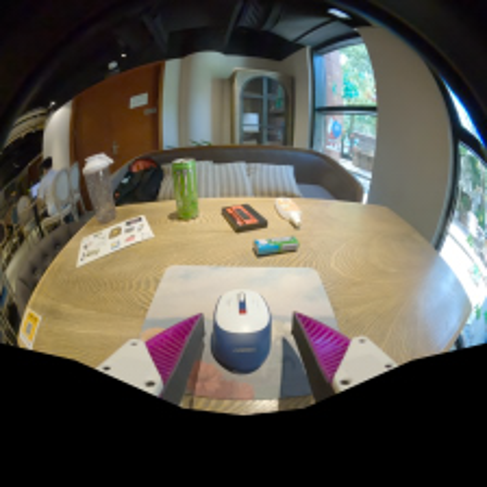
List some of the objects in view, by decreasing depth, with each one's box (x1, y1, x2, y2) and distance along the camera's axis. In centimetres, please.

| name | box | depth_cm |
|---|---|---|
| glass door cabinet | [233, 70, 294, 146] | 209.6 |
| striped pillow | [248, 163, 302, 198] | 125.4 |
| striped pillow | [159, 161, 220, 200] | 123.6 |
| striped pillow | [213, 161, 254, 198] | 122.6 |
| black backpack | [113, 159, 163, 207] | 119.3 |
| black and red cassette tape | [222, 204, 267, 233] | 45.4 |
| sticker sheet | [76, 215, 154, 267] | 43.0 |
| green can | [172, 159, 198, 220] | 41.0 |
| clear plastic cup | [83, 154, 115, 224] | 39.0 |
| blue and green pack | [254, 237, 300, 257] | 35.6 |
| mouse pad | [141, 265, 337, 400] | 27.3 |
| white and blue computer mouse | [211, 289, 272, 374] | 18.6 |

